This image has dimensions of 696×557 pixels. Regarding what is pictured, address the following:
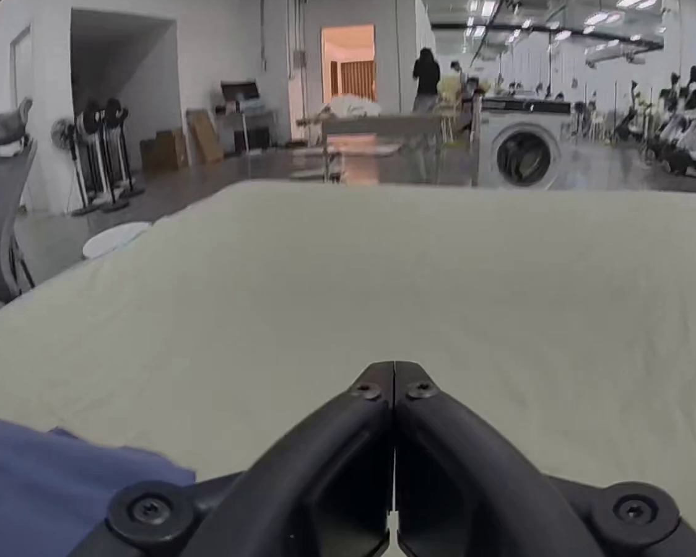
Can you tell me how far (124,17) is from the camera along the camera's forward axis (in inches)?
127.92

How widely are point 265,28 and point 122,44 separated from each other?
108.56 inches

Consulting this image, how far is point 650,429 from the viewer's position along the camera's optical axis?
0.228 metres

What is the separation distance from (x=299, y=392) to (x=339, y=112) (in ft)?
6.699

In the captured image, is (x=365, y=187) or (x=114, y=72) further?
(x=114, y=72)

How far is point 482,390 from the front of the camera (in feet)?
1.055

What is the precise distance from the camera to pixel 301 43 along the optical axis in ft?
19.791

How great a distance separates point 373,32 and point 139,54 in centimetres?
448.1

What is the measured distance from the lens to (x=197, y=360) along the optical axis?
381 mm

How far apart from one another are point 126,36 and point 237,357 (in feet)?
21.002

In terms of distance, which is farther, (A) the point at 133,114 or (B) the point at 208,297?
(A) the point at 133,114

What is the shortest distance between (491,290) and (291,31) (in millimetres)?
7089

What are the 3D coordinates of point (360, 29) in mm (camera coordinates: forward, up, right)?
(5918, 5036, 138)

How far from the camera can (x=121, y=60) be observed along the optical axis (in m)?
4.476

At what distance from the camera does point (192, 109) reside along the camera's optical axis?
191.10 inches

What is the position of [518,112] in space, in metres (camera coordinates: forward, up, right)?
(1.737, 0.960, 1.005)

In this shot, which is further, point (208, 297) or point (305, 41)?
point (305, 41)

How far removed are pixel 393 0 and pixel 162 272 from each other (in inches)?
283.42

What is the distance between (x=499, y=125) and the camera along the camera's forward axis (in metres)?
1.809

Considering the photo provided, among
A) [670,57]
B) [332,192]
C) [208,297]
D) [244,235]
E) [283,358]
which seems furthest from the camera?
[670,57]

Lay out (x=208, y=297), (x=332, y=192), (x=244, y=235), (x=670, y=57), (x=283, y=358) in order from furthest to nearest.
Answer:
(x=670, y=57) → (x=332, y=192) → (x=244, y=235) → (x=208, y=297) → (x=283, y=358)

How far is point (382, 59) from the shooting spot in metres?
5.941

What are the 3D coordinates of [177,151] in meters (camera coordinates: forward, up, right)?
(4.770, 1.817, -2.673)
